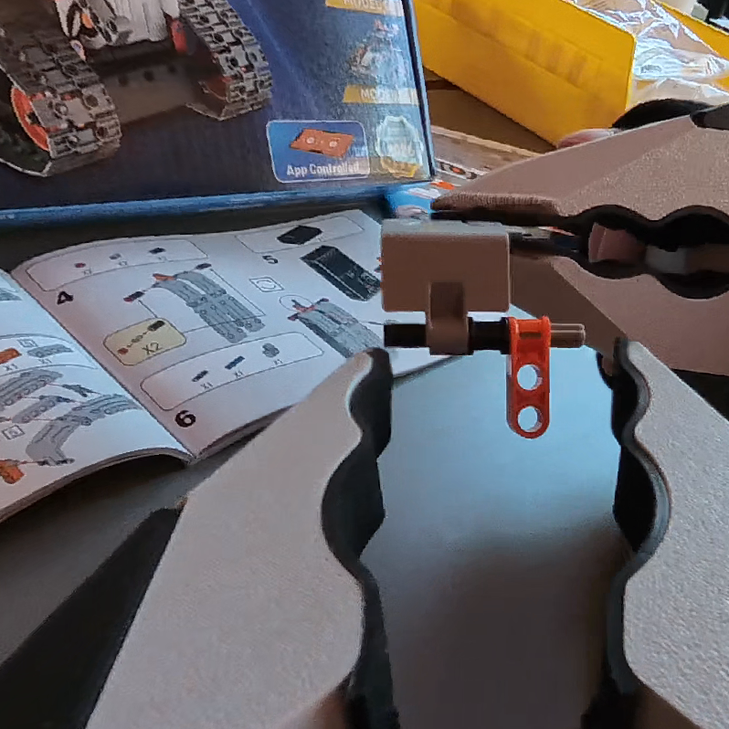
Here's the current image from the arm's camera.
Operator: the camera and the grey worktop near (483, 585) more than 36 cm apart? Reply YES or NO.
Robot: NO
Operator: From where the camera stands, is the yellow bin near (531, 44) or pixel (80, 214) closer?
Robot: Pixel (80, 214)
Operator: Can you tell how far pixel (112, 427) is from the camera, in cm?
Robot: 24.7 cm
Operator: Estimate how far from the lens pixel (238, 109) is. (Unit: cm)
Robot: 34.8 cm
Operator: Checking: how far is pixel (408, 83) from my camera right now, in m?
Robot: 0.397 m
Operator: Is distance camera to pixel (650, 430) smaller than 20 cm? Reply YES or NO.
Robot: YES
